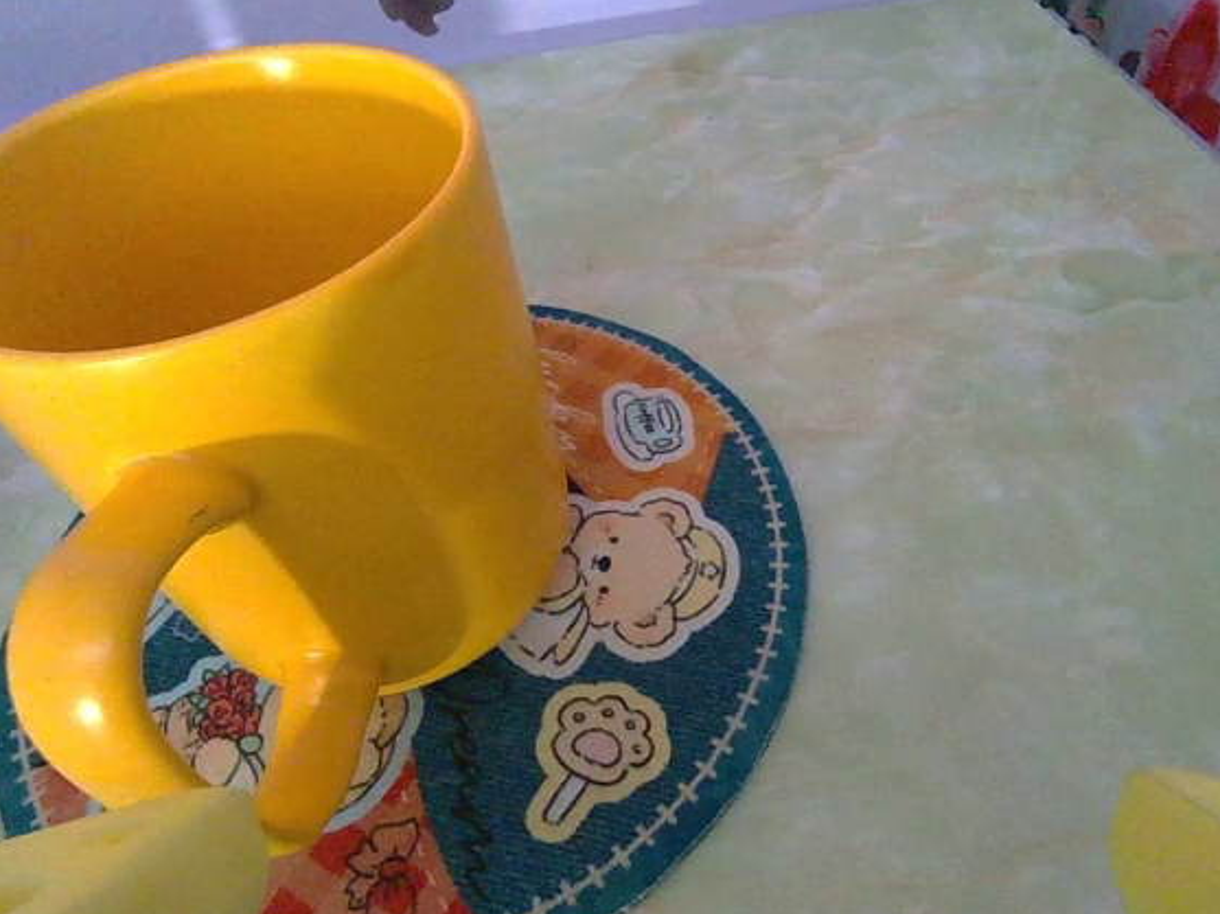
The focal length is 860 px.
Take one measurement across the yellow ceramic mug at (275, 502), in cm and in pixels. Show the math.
Actual size ≈ 12.9 cm
Endpoints: (207, 58), (324, 823)
Apparent size = √((324 − 207)² + (823 − 58)²) = 774 px
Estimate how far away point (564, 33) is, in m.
0.400
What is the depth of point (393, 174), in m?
0.153
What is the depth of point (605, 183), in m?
0.299
